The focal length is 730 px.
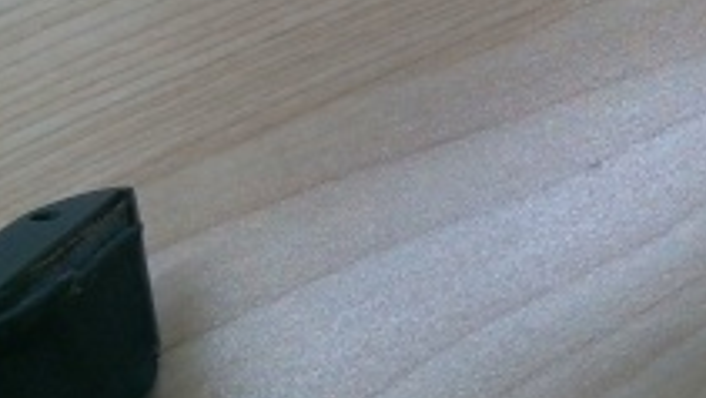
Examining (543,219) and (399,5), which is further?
(399,5)

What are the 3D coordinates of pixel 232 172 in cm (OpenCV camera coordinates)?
(-2.2, -0.5, 14.2)

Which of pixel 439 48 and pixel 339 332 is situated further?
pixel 439 48

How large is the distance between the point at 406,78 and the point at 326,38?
0.019 meters

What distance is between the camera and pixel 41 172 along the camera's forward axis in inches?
5.77

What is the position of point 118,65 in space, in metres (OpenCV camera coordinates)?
(-0.046, -0.027, 0.155)

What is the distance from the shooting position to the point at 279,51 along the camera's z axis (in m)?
0.152

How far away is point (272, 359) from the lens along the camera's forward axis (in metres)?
0.126

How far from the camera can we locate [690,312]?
12.1 cm

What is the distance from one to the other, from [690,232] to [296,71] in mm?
83

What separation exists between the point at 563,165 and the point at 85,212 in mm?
85

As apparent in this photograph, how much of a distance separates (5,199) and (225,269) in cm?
4.5

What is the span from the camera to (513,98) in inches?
5.59

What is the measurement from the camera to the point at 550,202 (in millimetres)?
132

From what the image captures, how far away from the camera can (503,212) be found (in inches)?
5.21

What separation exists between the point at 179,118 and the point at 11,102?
0.034 metres

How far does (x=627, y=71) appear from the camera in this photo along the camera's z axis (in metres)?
0.142

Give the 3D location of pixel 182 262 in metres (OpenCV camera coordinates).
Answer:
(-0.030, 0.012, 0.135)

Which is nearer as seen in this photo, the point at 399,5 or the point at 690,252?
the point at 690,252

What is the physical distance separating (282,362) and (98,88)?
68mm

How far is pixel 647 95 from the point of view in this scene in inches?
5.48
